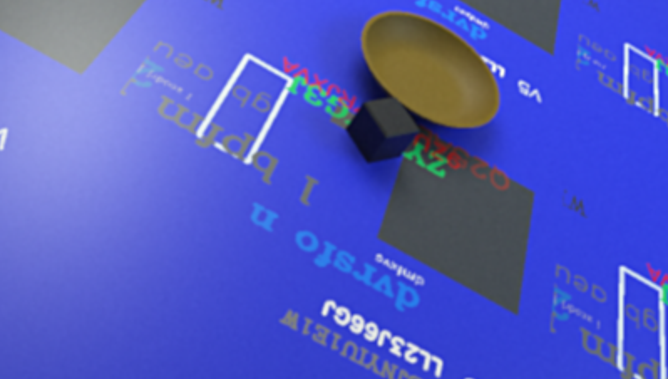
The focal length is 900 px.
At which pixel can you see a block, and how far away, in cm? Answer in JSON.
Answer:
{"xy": [382, 129], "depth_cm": 48.7}

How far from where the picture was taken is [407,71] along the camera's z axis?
566mm

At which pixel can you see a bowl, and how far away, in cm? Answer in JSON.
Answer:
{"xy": [429, 69], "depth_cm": 57.7}

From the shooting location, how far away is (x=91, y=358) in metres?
0.364

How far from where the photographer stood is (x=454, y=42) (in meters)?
0.589

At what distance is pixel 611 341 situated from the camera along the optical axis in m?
0.501

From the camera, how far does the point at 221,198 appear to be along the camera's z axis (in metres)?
0.442
